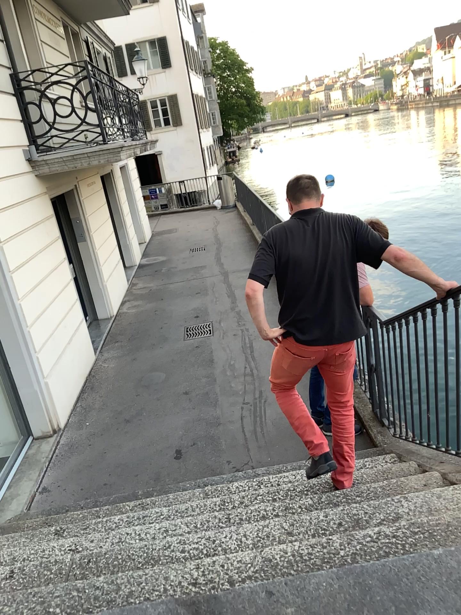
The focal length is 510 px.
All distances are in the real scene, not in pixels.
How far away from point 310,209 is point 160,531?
1.75 metres

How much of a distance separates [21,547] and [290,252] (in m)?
2.05

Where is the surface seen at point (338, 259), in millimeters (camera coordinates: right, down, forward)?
(507, -219, 2430)

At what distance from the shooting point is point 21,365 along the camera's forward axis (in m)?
4.78

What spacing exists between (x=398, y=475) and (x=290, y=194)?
162 centimetres

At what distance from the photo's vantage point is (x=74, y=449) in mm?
4785

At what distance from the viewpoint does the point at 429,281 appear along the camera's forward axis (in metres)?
2.34

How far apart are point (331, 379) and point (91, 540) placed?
147 cm

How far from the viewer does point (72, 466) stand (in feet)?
14.7

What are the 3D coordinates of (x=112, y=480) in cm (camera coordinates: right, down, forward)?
(-95, 140, 413)

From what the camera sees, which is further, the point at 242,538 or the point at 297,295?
the point at 297,295

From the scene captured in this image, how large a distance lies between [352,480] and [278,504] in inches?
17.5

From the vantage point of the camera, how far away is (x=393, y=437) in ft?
11.7

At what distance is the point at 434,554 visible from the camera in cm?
160

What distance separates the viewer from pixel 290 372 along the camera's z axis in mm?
2742

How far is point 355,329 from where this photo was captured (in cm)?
258

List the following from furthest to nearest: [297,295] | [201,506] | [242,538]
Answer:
1. [201,506]
2. [297,295]
3. [242,538]

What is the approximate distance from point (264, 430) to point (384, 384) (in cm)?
128

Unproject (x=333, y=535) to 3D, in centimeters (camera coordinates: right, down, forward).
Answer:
(40, 90, 202)

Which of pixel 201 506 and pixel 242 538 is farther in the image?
pixel 201 506

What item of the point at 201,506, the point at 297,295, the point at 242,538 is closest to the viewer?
the point at 242,538

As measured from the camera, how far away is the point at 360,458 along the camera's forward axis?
3342mm

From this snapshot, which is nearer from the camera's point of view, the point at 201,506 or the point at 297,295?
the point at 297,295
